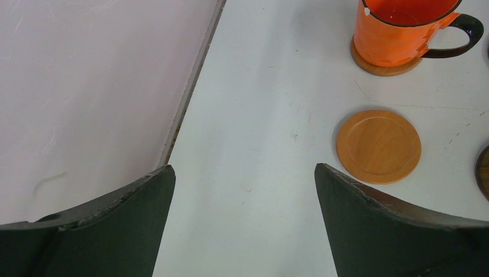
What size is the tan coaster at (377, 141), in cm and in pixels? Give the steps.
Actual size ≈ 8.8 cm
Edge pixels: (379, 110), (379, 184)
Size in the image = 184 - 110 = 74 px
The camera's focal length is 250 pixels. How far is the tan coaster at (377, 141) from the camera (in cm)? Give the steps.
Distance = focal length × actual size / size in the image = 250 × 8.8 / 74 = 29.7 cm
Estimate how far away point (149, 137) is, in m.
0.381
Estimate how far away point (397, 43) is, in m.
0.256
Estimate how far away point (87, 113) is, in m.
0.290
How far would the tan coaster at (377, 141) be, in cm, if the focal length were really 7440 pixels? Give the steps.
Distance = focal length × actual size / size in the image = 7440 × 8.8 / 74 = 884.8 cm
